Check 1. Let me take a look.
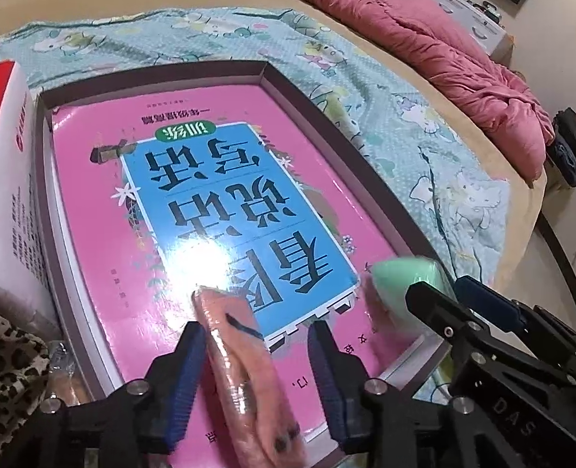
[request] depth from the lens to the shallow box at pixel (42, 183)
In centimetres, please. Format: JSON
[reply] {"answer_cm": 13.7}
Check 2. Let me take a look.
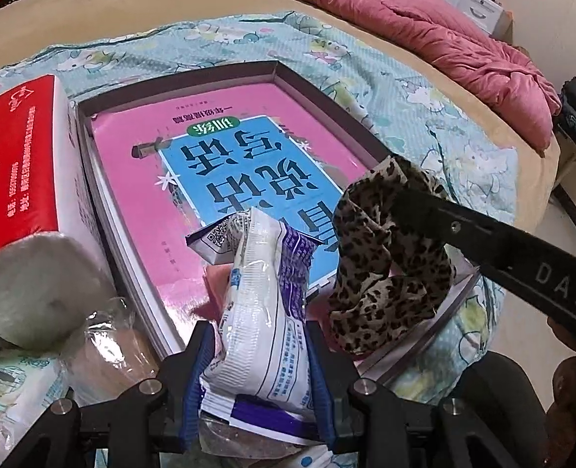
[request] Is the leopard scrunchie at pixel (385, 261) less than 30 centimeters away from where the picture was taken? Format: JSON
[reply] {"answer": true}
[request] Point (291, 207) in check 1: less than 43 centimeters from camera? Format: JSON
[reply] {"answer": true}
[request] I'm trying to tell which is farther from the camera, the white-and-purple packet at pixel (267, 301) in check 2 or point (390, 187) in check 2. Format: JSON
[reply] {"answer": "point (390, 187) in check 2"}
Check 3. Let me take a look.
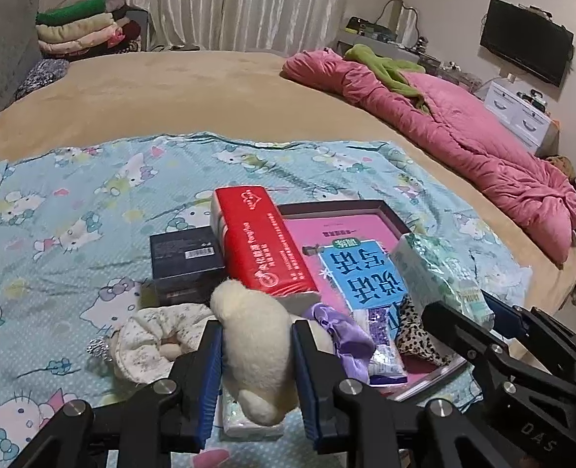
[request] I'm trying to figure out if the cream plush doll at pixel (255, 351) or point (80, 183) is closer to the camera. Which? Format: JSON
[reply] {"answer": "cream plush doll at pixel (255, 351)"}
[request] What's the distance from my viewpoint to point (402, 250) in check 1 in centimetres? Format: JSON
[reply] {"answer_cm": 22.8}
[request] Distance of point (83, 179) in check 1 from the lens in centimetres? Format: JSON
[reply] {"answer_cm": 16.7}
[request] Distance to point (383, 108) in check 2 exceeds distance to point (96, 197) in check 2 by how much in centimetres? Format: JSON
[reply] {"answer_cm": 19.5}
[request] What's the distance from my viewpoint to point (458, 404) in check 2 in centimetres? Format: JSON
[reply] {"answer_cm": 6.3}
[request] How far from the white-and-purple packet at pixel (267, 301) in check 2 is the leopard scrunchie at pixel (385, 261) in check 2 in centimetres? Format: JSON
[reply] {"answer_cm": 7.1}
